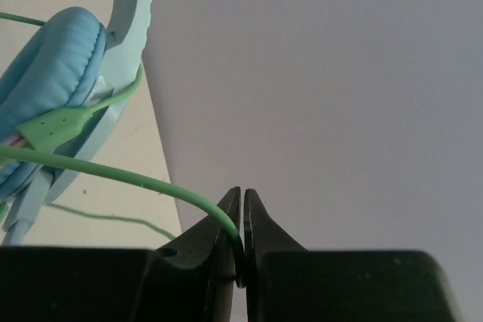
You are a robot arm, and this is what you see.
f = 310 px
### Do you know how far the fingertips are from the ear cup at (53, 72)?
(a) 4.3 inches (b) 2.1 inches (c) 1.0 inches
a

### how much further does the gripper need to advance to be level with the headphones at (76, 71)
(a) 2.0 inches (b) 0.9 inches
a

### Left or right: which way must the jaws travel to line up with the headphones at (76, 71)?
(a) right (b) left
b

